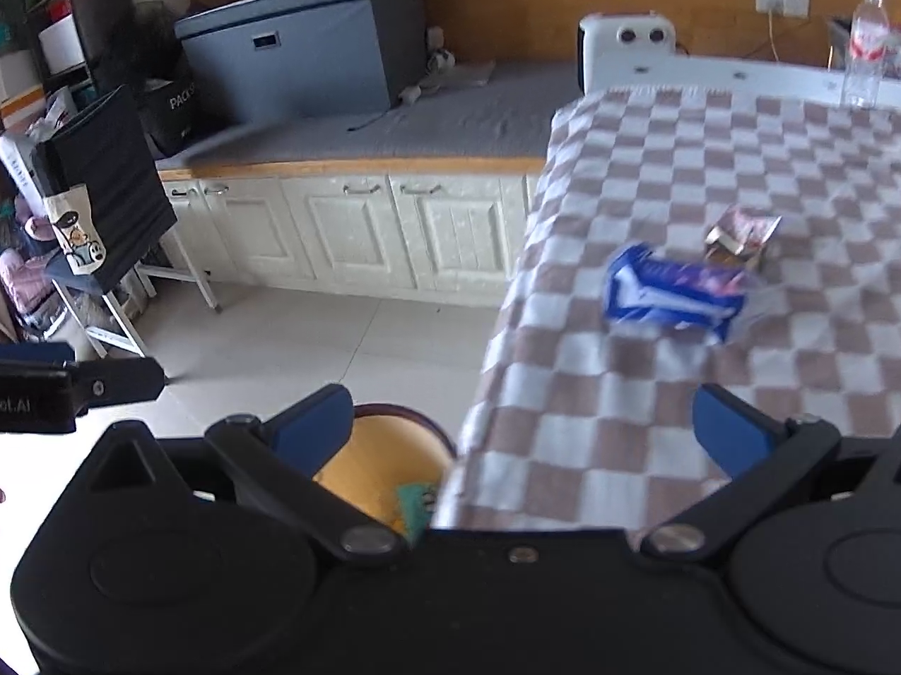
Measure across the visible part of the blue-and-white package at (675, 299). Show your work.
Real span ≈ 4.8 cm
Edge pixels: (671, 325), (683, 263)
Apparent span = √((683 - 671)² + (325 - 263)²) = 63 px
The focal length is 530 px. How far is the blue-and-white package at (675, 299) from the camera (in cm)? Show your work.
Depth = focal length · real span / apparent span = 530 · 4.8 / 63 = 40.4 cm
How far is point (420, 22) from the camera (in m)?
1.446
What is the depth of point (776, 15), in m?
1.307
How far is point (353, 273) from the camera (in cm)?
150.2
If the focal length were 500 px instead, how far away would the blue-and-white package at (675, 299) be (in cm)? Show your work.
Depth = focal length · real span / apparent span = 500 · 4.8 / 63 = 38.1 cm
